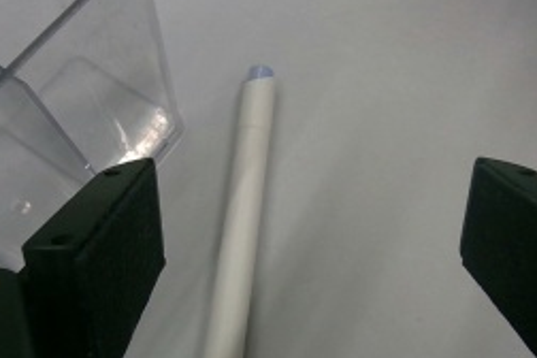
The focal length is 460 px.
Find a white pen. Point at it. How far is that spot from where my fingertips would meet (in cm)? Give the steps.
Where the fingertips would meet: pixel (322, 217), depth ≈ 11.2 cm
White pen: pixel (226, 333), depth ≈ 15.2 cm
Forward = object depth − fingertip depth = 15.2 − 11.2 = 4.0 cm
Right of the fingertips ≈ -2.8 cm
Down from the fingertips ≈ 3.9 cm
Distance = √(forward² + right² + down²) = √(4.0² + (-2.8)² + 3.9²) = 6.2 cm
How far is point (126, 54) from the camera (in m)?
0.123
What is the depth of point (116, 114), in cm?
13.6
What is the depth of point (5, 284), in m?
0.071
